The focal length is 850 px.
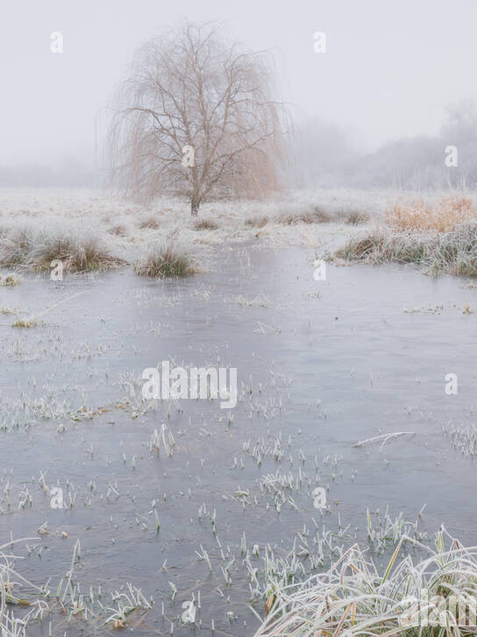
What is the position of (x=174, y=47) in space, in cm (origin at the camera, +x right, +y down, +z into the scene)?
(-189, -772, 2550)

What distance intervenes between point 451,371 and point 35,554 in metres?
5.63

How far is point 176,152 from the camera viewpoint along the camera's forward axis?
25.4 meters

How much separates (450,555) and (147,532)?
7.23 ft

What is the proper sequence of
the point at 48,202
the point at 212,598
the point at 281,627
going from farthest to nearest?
the point at 48,202 → the point at 212,598 → the point at 281,627

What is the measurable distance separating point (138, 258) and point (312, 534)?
13.7 metres

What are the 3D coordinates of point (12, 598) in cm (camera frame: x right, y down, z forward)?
(-110, 136, 394)

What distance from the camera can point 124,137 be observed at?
25113 millimetres

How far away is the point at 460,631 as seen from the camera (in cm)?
275

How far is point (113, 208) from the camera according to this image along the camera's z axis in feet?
120

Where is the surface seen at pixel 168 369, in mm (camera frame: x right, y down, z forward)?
(-740, 539, 8952)

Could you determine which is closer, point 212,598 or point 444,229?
point 212,598

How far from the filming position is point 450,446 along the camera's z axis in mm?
6395

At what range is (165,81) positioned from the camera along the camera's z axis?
25304 mm

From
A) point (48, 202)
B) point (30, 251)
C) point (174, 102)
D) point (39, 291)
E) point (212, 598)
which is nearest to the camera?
point (212, 598)

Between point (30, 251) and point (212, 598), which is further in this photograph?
point (30, 251)

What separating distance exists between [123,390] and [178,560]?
3.89 metres

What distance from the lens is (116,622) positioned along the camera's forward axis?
373cm

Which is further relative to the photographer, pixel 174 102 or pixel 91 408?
pixel 174 102

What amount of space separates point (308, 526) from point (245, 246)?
17.3m

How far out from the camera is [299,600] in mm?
3211

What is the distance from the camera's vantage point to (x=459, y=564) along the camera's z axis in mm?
3053

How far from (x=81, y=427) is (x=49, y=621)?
3322 millimetres
